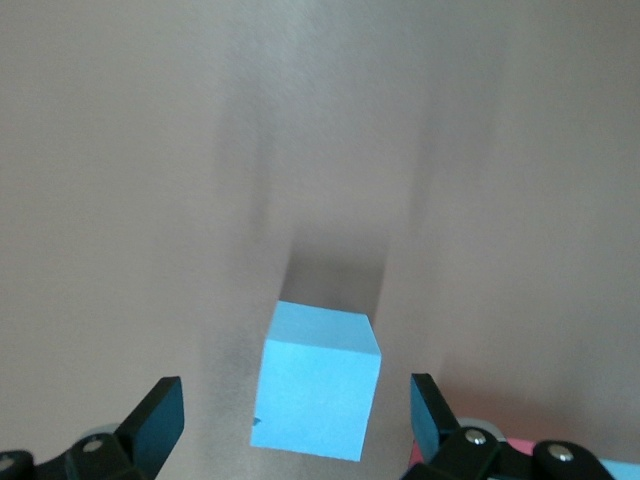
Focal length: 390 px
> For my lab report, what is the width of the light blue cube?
0.059m
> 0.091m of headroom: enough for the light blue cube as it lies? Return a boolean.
true
